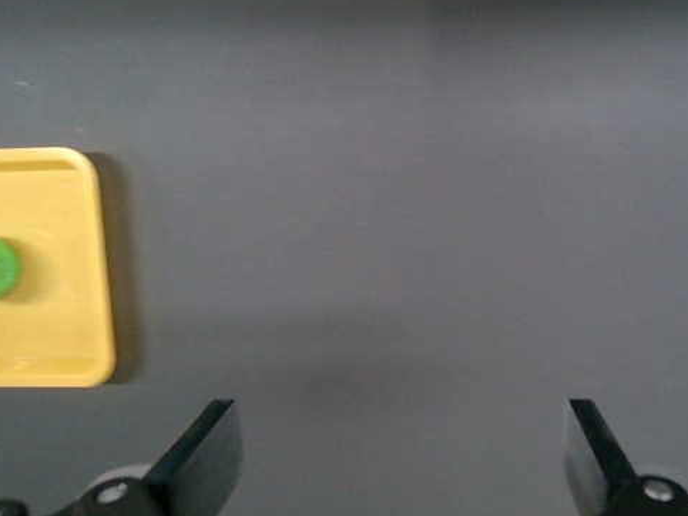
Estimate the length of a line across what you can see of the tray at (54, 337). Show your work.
Actual size ≈ 26.6 cm
Edges: (42, 147), (42, 386)
Apparent size = 386 − 147 = 239 px
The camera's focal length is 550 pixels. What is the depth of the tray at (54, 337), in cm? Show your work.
Depth = focal length × actual size ÷ apparent size = 550 × 26.6 ÷ 239 = 61.2 cm
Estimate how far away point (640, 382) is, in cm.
58.8
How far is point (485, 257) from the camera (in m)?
0.587
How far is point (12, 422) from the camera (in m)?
0.650
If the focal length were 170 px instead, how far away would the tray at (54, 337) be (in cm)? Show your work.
Depth = focal length × actual size ÷ apparent size = 170 × 26.6 ÷ 239 = 18.9 cm
